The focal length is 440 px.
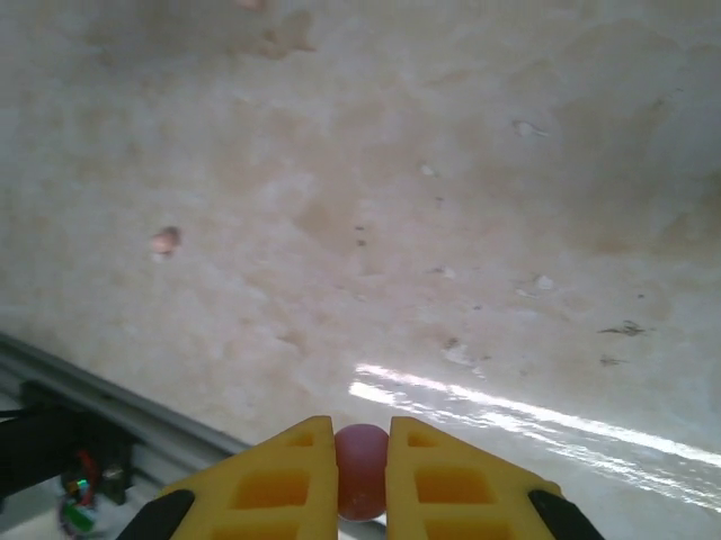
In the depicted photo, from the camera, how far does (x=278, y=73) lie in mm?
279

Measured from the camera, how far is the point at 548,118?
201 millimetres

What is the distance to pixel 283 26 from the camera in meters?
0.275

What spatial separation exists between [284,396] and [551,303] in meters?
0.180

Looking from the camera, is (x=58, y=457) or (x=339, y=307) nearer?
(x=339, y=307)

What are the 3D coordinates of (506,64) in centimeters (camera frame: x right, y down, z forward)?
(6.9, -10.0, 20.8)

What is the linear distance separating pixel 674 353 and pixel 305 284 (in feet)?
0.636

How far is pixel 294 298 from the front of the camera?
0.938ft

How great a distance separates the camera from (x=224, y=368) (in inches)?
12.81

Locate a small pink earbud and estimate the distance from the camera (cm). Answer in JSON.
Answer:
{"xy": [166, 239], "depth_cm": 33.7}

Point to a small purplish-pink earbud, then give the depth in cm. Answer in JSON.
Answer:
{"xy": [363, 473], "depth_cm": 8.1}

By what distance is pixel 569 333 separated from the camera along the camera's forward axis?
7.98 inches

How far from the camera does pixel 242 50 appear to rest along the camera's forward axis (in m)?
0.294

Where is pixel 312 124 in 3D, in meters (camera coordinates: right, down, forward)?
(-0.029, -0.092, 0.269)

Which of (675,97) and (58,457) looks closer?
(675,97)

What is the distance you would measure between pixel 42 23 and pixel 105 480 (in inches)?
17.41

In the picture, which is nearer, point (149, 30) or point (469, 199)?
point (469, 199)

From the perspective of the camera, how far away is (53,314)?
0.456m

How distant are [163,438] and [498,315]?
308 millimetres
